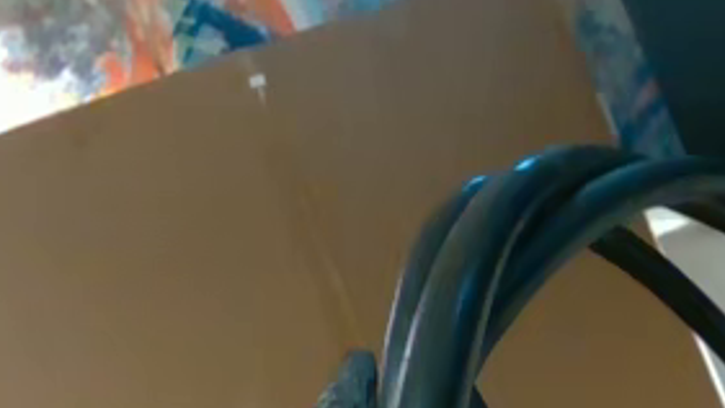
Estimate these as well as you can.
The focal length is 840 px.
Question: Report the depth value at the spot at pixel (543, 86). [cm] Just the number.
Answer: 106.2

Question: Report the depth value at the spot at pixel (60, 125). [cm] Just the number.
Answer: 93.4

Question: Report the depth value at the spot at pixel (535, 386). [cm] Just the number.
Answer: 104.4

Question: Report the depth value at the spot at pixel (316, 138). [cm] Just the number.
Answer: 99.6

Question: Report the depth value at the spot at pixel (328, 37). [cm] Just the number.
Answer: 101.0

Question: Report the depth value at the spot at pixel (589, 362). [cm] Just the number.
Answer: 106.3

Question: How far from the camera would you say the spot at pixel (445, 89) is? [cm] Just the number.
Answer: 103.5

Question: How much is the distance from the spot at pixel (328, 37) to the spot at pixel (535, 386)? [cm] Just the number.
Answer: 49.3

